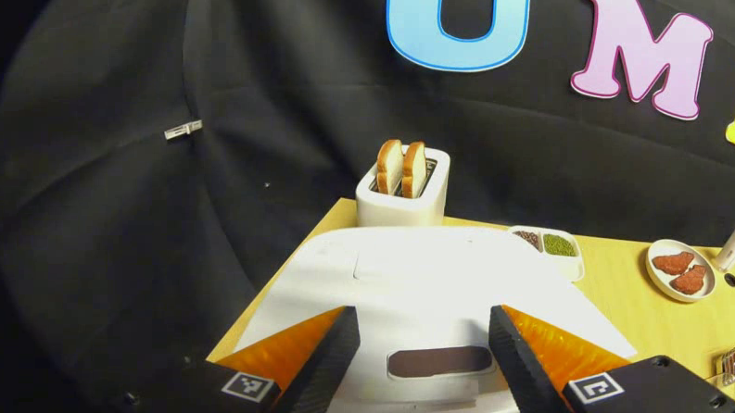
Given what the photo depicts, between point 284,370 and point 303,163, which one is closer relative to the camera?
point 284,370

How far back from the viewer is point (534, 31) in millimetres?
399

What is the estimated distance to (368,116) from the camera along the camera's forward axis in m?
0.600

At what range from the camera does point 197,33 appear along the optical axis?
20.80 inches

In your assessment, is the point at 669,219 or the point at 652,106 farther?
the point at 669,219

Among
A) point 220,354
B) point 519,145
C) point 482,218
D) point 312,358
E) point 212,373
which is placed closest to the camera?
point 212,373

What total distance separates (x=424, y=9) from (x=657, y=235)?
34.42 inches

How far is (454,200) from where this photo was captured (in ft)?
2.118

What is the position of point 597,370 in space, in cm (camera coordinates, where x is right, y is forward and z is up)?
(7.9, 6.8, -7.3)

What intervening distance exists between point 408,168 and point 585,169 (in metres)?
0.407

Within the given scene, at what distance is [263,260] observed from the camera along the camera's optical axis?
882mm

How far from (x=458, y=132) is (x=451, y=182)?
12.9cm

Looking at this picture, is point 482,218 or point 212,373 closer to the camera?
point 212,373

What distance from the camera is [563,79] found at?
43.2 centimetres

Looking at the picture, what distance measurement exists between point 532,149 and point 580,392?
0.587 metres

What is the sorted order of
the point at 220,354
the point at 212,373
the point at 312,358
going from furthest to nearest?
the point at 220,354
the point at 312,358
the point at 212,373

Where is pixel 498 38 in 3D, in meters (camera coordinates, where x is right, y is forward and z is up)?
(0.230, 0.430, 0.359)

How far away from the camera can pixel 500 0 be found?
1.254 feet

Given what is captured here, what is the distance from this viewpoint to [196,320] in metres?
0.729

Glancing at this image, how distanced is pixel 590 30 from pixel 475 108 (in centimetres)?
32.1

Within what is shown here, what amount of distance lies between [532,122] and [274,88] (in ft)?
1.870

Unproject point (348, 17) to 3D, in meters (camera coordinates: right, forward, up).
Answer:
(-0.061, 0.491, 0.434)

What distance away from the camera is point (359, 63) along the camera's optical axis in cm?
54.2
